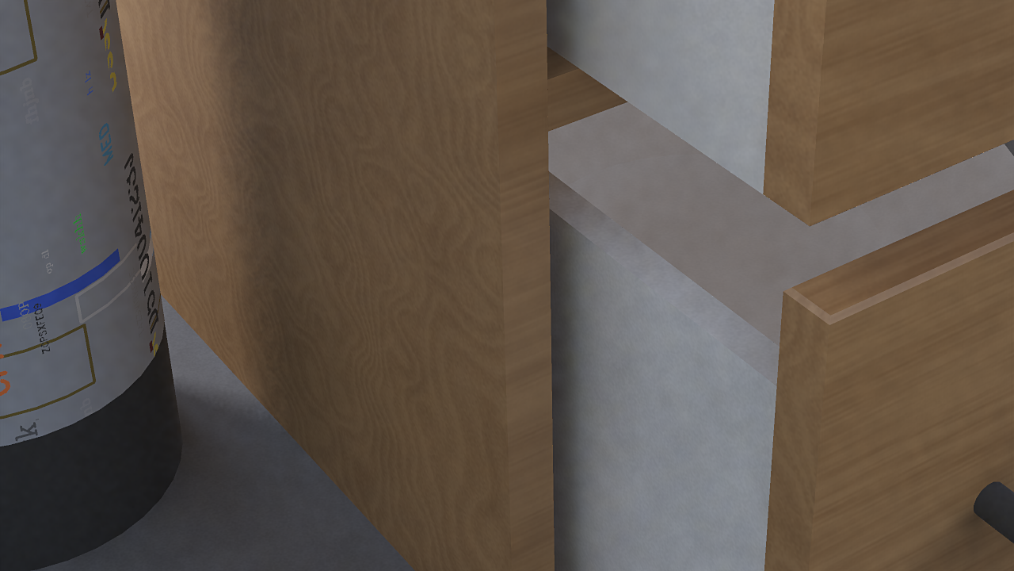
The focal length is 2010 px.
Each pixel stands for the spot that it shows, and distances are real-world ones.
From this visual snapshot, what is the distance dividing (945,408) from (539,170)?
0.089 m

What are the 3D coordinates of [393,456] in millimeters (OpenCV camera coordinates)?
(-27, 41, 479)

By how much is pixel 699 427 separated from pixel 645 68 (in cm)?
7.3

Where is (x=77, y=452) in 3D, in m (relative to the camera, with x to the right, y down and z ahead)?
(-0.103, 0.040, 0.484)

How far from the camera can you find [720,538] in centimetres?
39.8

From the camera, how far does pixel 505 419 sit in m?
0.418

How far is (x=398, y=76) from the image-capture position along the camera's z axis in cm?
40.6

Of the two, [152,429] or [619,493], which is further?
[152,429]

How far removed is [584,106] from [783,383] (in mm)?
70

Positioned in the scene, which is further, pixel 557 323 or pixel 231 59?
pixel 231 59

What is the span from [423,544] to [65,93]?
136 mm

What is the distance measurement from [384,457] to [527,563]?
0.056 m

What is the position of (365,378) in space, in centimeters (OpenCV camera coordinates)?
(-3.3, 2.2, 47.7)

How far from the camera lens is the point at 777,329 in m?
0.538

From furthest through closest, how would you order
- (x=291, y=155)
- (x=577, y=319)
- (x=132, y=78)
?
(x=132, y=78)
(x=291, y=155)
(x=577, y=319)

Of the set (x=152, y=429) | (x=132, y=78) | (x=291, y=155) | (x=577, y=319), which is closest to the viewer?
(x=577, y=319)

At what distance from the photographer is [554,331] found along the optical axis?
0.428 meters

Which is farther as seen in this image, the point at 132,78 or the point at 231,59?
the point at 132,78

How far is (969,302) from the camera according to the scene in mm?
358

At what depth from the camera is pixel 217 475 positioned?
1.717ft

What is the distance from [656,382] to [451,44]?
0.078 m

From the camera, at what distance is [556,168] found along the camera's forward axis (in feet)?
1.974

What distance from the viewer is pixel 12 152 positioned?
0.434 m
